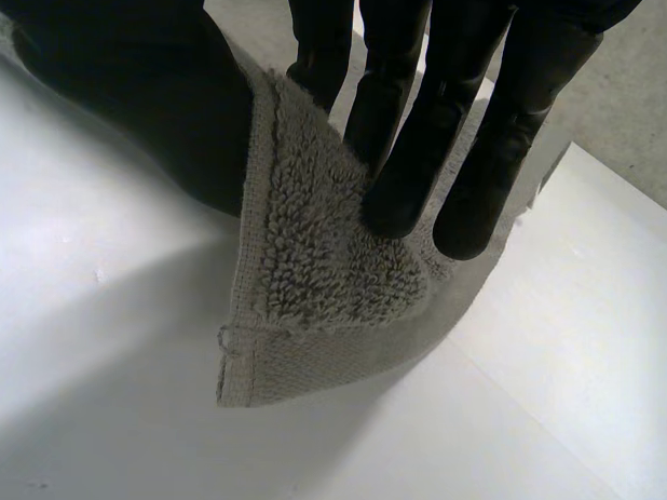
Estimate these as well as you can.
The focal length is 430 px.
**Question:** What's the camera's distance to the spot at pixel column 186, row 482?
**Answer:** 11.1 cm.

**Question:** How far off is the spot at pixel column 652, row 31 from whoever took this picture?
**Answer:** 51.9 cm.

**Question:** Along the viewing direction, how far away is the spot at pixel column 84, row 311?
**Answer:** 12.9 cm.

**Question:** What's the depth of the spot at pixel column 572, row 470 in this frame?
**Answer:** 17.2 cm.

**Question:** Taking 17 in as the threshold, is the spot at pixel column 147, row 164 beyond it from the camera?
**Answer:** No.

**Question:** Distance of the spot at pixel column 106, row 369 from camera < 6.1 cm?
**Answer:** No.

